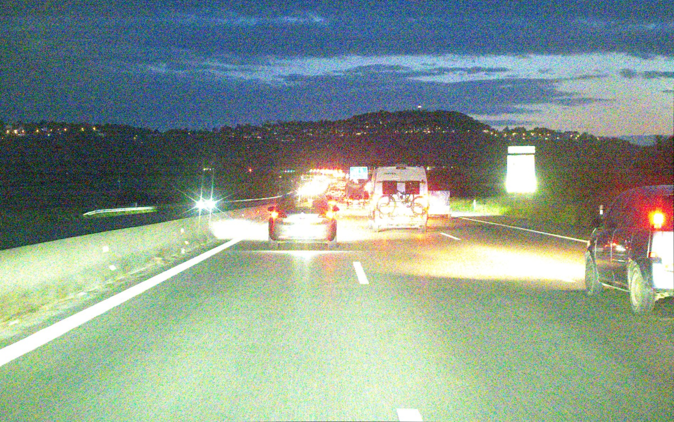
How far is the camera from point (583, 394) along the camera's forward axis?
9.35m

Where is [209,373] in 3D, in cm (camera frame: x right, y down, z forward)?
(-109, 143, 1039)

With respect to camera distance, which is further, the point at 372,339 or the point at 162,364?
the point at 372,339

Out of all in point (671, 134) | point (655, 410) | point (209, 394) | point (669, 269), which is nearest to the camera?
point (655, 410)

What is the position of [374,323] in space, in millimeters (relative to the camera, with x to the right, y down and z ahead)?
(472, 1365, 14259)

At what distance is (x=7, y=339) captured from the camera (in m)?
12.4

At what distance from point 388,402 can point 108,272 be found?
11149 mm

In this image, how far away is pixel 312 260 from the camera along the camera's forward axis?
26.8m

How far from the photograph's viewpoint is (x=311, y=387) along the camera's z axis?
31.2 ft

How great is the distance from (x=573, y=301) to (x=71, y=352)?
805cm

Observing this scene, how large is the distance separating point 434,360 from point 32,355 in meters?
3.77

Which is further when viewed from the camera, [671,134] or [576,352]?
[671,134]

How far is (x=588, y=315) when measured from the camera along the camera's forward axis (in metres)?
15.2

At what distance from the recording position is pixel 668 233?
46.6ft

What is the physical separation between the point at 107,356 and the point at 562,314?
639cm

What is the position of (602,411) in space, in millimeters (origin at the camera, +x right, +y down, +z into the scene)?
(1910, 1450, 8593)

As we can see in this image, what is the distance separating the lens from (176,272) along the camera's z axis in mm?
22678

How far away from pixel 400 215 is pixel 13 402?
33.9 metres

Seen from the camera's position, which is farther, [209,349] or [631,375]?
[209,349]

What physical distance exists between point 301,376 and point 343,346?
196cm

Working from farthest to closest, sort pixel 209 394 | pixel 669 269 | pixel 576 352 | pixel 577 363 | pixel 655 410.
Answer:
pixel 669 269 > pixel 576 352 > pixel 577 363 > pixel 209 394 > pixel 655 410

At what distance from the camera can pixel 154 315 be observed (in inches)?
585

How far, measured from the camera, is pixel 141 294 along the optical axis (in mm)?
17923
